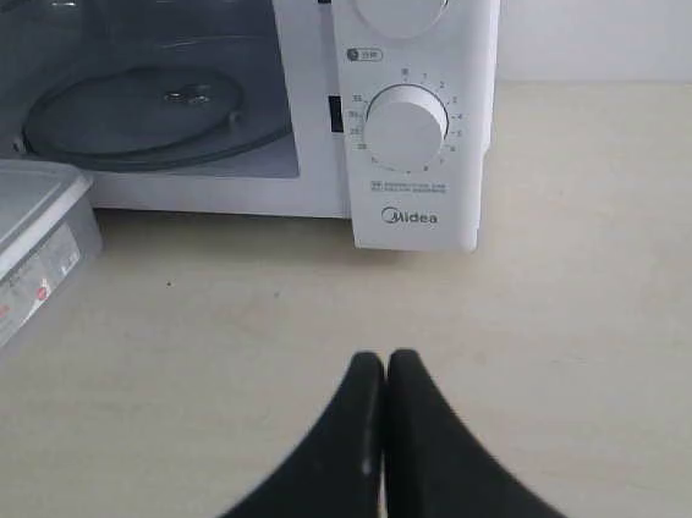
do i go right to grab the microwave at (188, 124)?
No.
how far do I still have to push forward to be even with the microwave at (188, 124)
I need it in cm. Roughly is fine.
36
